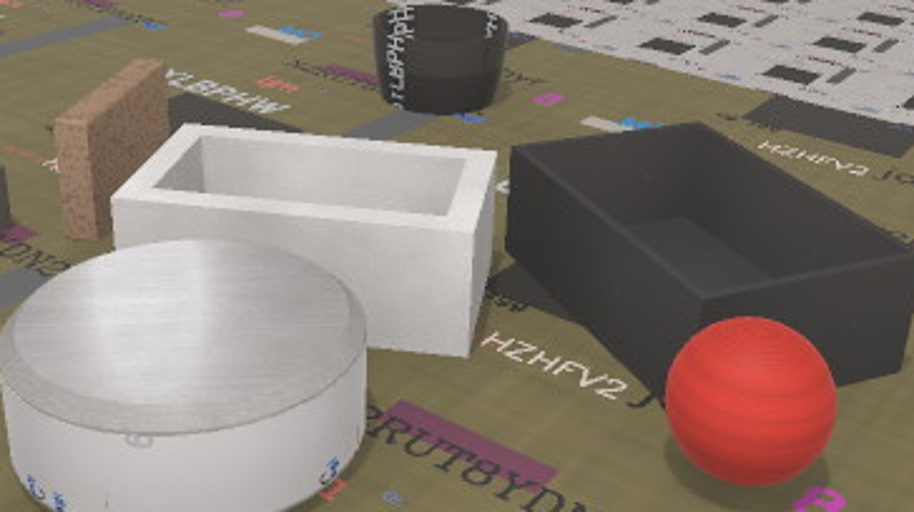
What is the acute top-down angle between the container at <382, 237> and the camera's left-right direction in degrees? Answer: 8°
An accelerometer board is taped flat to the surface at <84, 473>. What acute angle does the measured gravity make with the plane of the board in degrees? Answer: 0°
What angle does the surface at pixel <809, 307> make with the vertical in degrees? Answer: 0°
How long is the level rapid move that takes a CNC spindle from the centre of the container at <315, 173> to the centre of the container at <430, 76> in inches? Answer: 7.3 in
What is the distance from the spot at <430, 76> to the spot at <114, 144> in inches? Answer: 5.9 in
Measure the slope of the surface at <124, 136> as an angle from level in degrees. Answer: 90°
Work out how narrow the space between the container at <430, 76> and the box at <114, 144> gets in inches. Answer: 4.1 in
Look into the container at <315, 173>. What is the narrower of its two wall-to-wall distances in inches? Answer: 1.7 in
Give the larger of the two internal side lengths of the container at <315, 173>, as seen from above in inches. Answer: 3.3 in
